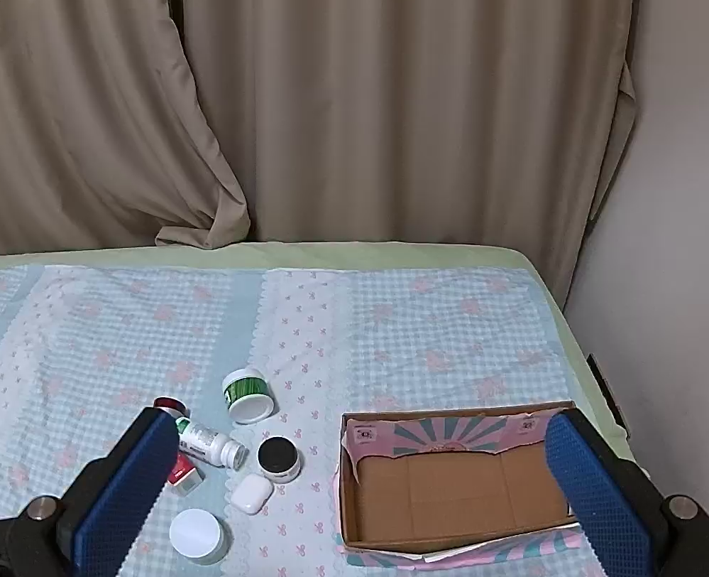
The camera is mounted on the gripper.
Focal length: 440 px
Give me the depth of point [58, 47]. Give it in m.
Approximately 0.65 m.
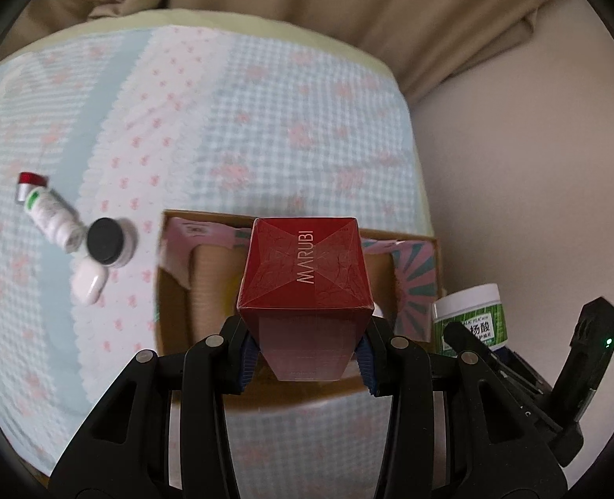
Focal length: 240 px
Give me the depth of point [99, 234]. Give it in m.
Approximately 0.21 m.
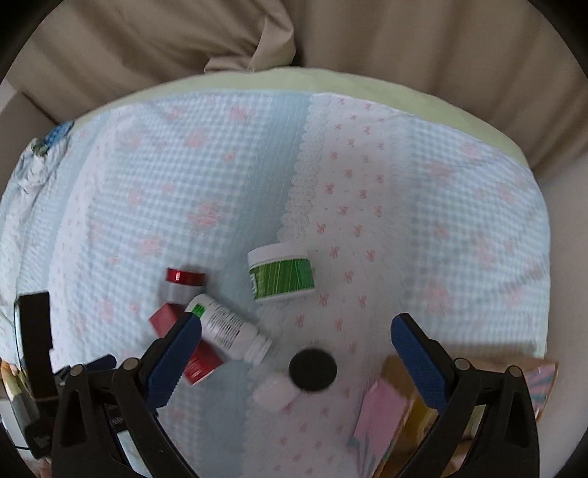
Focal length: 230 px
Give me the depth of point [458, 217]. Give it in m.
Approximately 0.28 m.
